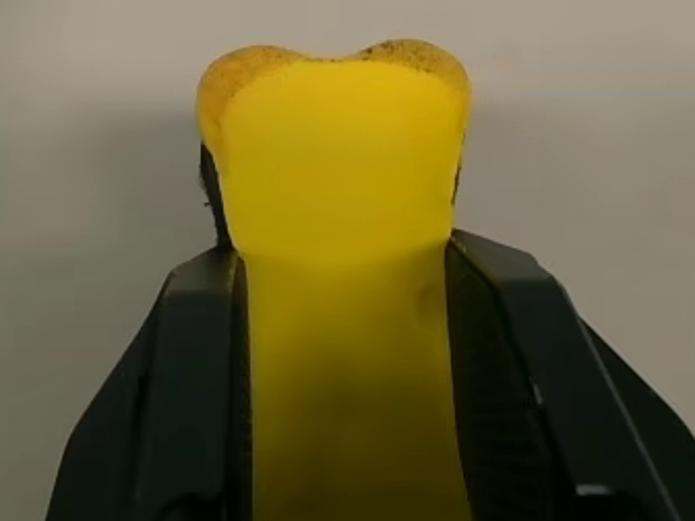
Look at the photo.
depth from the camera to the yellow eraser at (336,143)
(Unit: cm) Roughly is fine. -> The depth is 10 centimeters.
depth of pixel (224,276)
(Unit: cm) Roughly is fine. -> The depth is 9 centimeters.
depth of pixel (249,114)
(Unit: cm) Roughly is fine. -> The depth is 10 centimeters.
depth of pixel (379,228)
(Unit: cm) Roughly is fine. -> The depth is 10 centimeters.
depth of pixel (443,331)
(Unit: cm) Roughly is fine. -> The depth is 10 centimeters.
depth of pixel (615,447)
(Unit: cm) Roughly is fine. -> The depth is 7 centimeters.
